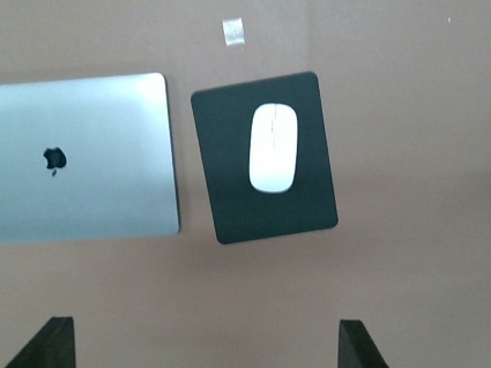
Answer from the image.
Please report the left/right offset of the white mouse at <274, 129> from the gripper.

5.9 cm right

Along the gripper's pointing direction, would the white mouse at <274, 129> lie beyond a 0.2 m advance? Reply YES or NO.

YES

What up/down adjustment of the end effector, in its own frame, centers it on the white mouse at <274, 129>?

6.6 cm up

